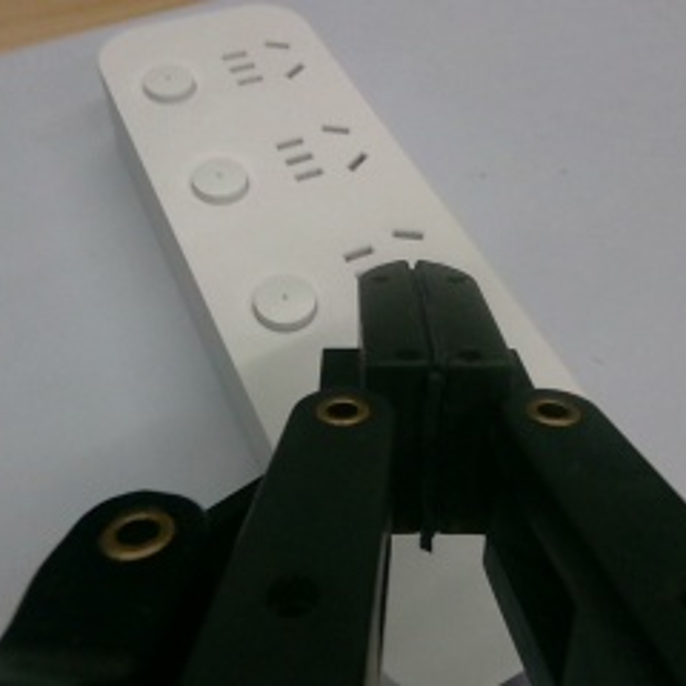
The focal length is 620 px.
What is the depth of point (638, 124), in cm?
24.2
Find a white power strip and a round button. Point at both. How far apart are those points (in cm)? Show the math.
White power strip: at (290, 198), depth: about 15.9 cm
Round button: at (287, 298), depth: about 14.1 cm
Offset in the image plane: about 2.7 cm
Depth offset = 15.9 - 14.1 = 1.8 cm
Distance = sqrt(offset in the image plane^2 + depth offset^2) = sqrt(2.7^2 + 1.8^2) = 3.2 cm
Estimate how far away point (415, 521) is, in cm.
8.9
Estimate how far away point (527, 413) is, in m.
0.078
